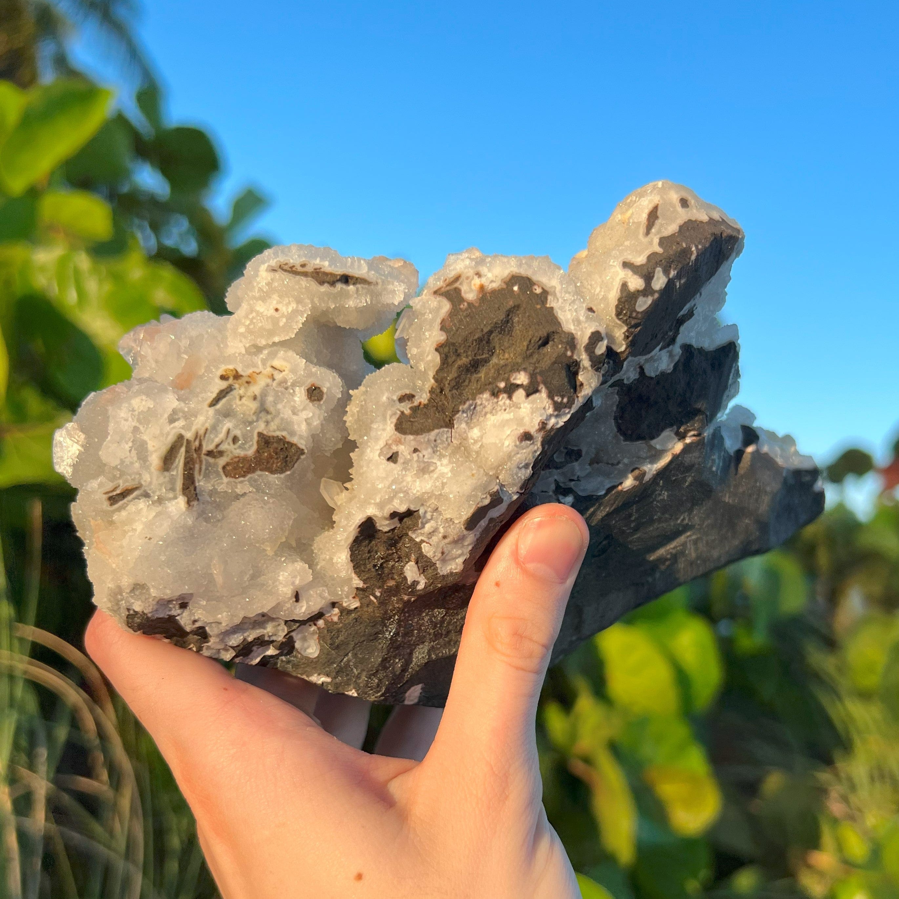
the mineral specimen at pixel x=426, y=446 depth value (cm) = 21.6
